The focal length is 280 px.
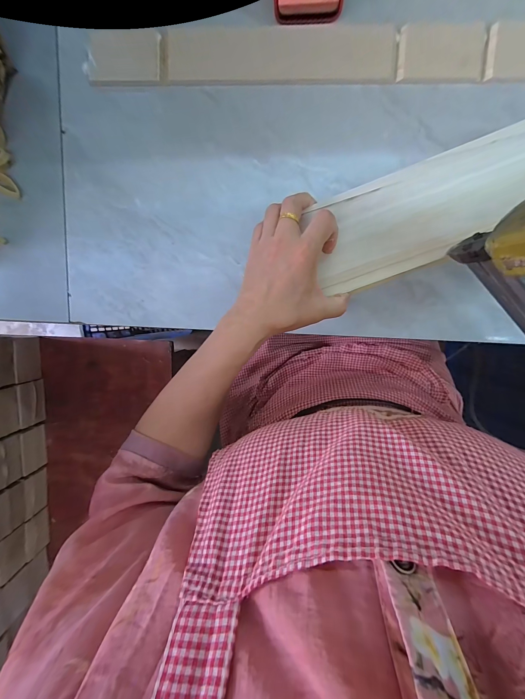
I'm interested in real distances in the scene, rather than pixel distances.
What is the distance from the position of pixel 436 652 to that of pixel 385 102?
48.0cm

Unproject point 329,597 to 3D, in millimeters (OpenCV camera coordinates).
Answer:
(31, 116, 129)

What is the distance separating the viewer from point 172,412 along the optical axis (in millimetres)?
278

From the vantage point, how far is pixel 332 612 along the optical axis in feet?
0.406

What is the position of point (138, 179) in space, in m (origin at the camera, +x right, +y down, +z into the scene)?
(-0.164, -0.225, 0.366)

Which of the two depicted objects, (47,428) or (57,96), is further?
(47,428)

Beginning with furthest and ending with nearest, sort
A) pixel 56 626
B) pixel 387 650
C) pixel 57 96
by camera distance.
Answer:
pixel 57 96, pixel 56 626, pixel 387 650

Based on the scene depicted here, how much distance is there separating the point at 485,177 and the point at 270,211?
222mm

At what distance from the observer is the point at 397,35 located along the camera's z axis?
322 mm

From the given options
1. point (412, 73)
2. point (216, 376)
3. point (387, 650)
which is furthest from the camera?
point (412, 73)

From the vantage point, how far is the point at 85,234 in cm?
37.6

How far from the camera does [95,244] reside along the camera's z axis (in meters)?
0.377

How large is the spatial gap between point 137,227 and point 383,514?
0.411m

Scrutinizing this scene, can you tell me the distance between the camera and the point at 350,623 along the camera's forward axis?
0.396 feet

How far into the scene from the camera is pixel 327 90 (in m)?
0.335

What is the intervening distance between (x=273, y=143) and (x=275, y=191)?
56 millimetres

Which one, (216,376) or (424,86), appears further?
(424,86)

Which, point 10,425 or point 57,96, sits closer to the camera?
point 57,96

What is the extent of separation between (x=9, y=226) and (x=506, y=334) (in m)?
0.680

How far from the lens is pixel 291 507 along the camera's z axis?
6.38 inches

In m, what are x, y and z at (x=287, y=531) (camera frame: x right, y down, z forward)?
(0.014, 0.100, 0.152)

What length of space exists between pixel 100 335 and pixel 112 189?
655 mm

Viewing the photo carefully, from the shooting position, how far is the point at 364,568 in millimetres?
139
